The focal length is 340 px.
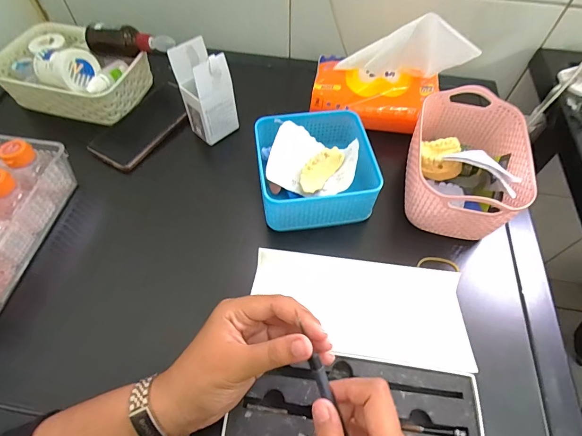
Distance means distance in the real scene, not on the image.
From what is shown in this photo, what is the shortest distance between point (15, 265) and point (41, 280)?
0.121 ft

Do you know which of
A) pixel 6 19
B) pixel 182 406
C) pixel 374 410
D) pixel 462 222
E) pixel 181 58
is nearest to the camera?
pixel 374 410

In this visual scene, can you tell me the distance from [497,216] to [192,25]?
0.623 meters

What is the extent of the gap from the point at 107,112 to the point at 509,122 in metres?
0.521

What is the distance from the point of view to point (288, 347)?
0.223 metres

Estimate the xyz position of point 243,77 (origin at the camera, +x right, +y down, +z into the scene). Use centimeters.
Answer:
(-7.4, -22.1, 53.8)

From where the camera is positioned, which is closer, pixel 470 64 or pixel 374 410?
pixel 374 410

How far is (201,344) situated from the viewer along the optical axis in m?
0.245

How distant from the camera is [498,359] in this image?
0.338 metres

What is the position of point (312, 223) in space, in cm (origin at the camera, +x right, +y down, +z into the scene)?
(2.4, 0.6, 40.0)

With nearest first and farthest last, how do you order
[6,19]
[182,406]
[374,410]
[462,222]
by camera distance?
[374,410]
[182,406]
[462,222]
[6,19]

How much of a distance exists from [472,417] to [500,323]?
4.28 inches

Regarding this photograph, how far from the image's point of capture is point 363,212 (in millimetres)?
397

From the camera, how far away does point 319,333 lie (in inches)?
8.98

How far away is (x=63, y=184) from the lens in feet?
1.338

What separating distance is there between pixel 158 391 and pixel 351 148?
311 millimetres

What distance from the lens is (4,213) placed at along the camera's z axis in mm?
355

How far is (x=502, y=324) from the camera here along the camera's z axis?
35.5cm

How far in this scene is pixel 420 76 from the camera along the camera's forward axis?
45.9cm

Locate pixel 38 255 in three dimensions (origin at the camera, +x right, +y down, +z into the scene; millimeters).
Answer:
(-287, 42, 389)

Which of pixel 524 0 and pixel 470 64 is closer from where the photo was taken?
pixel 524 0

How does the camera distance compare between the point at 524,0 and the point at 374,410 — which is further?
the point at 524,0

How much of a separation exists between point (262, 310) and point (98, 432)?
0.451 ft
